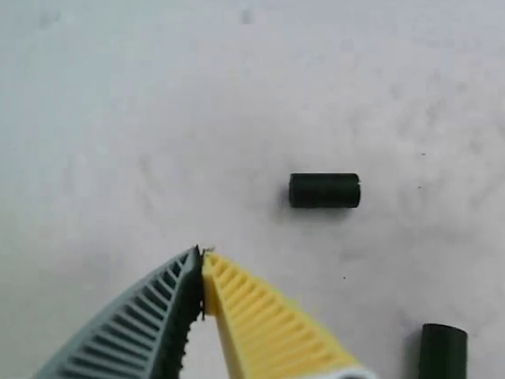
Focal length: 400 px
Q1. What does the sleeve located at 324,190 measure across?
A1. approximately 1.9 centimeters

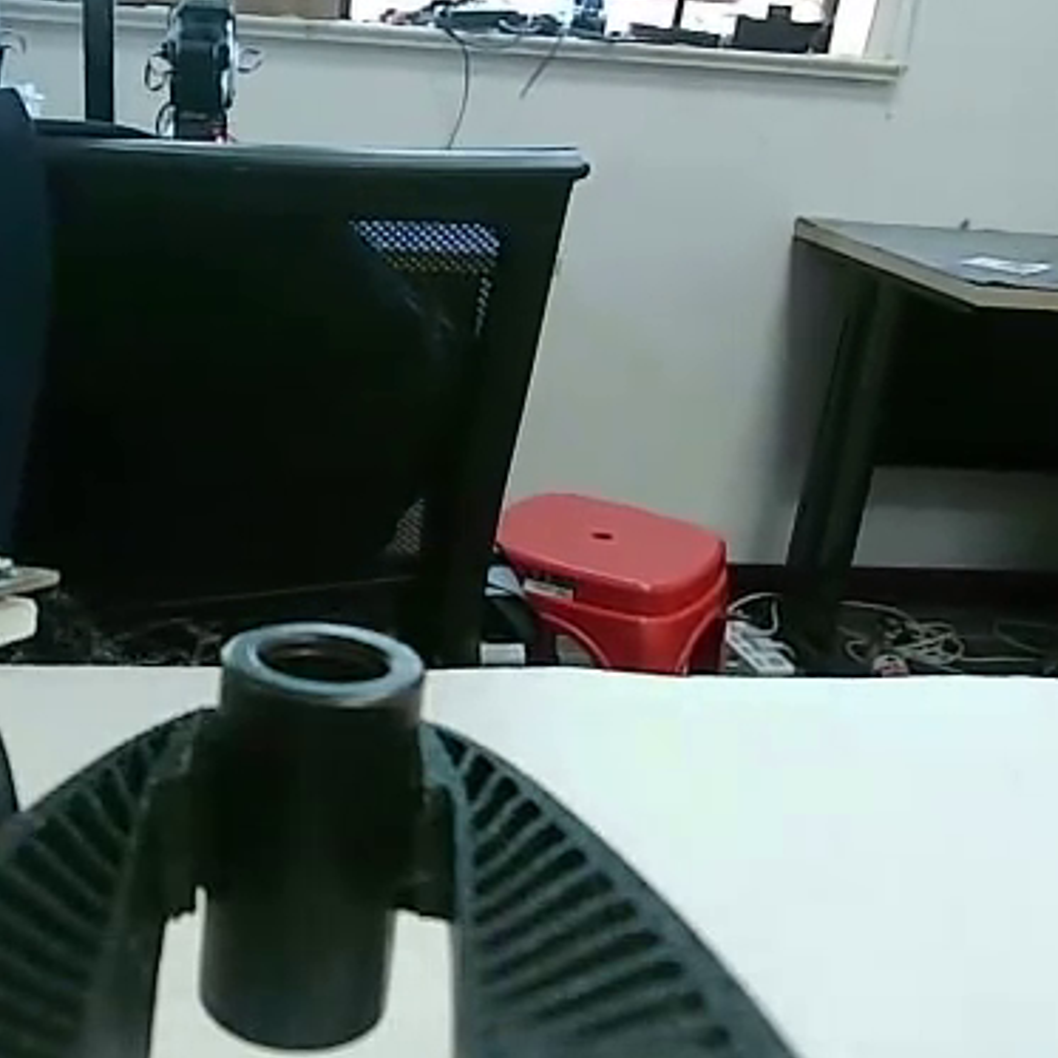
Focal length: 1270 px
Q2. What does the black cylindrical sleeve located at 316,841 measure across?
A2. approximately 2.2 centimeters

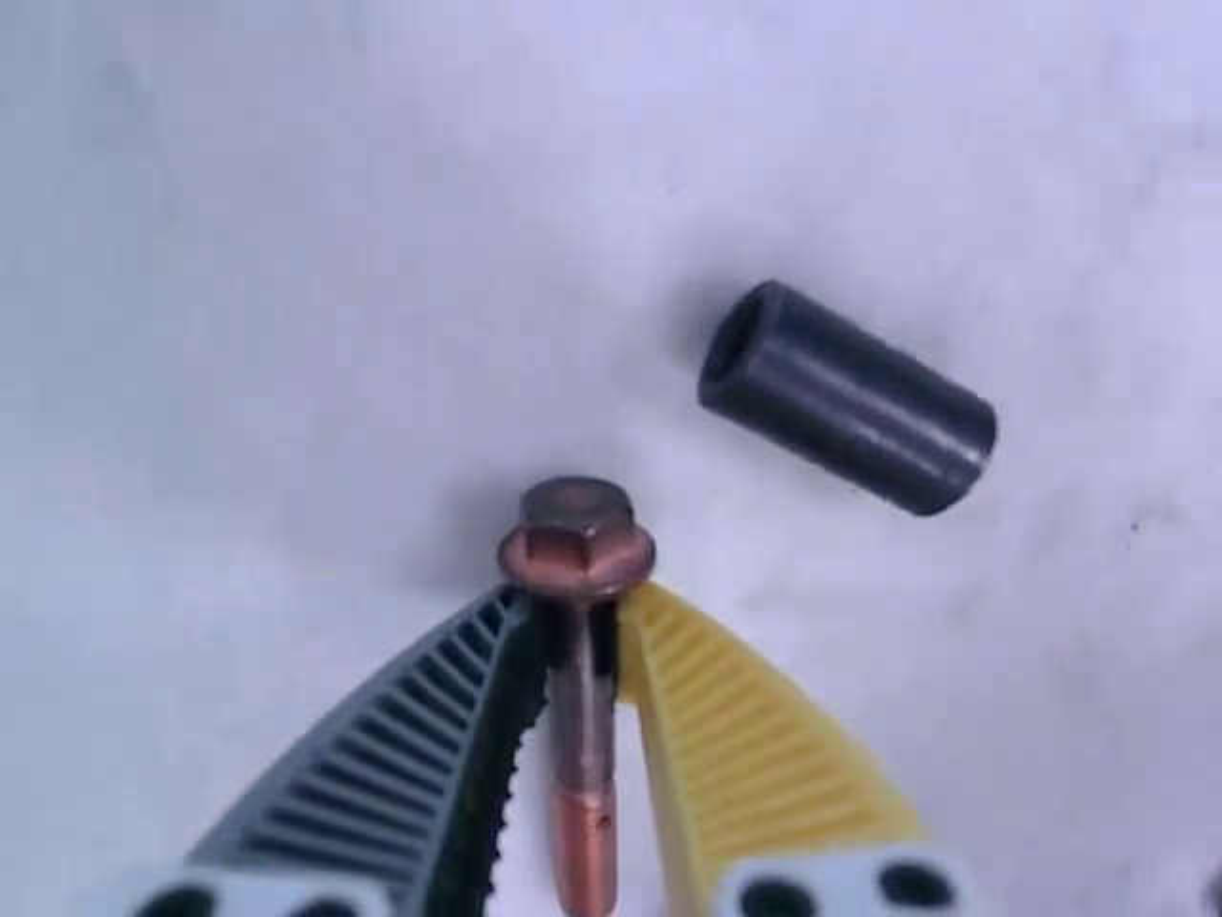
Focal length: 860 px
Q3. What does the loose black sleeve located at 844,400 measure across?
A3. approximately 1.8 centimeters

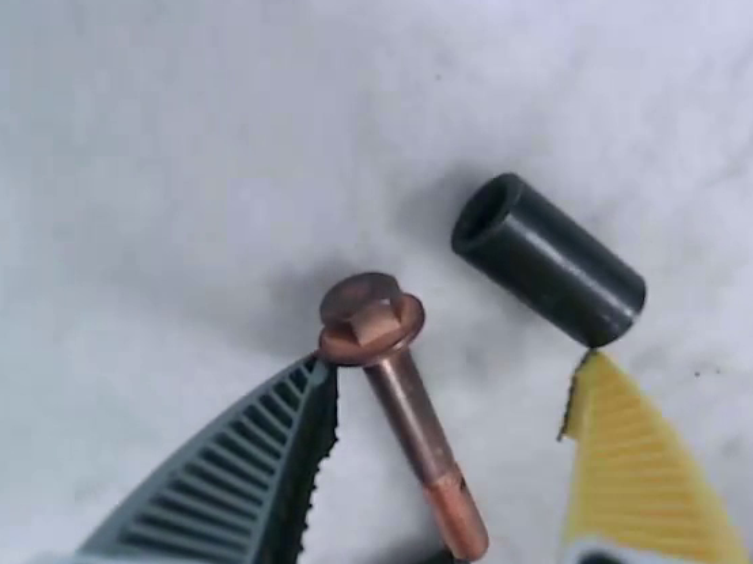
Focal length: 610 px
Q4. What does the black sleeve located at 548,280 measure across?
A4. approximately 1.8 centimeters

